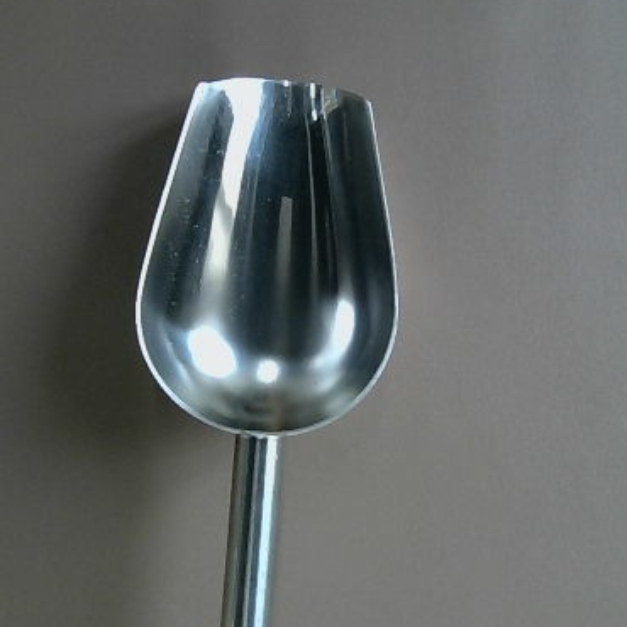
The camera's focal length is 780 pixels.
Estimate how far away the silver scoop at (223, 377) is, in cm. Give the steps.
True span ≈ 7.5 cm
Opposite edges: (145, 358), (349, 409)
Span in the image = √((349 - 145)² + (409 - 358)²) = 210 px
Depth = focal length × true span / span in the image = 780 × 7.5 / 210 = 27.9 cm
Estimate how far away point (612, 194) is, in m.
0.331
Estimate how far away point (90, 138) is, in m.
0.326
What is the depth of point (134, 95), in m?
0.326
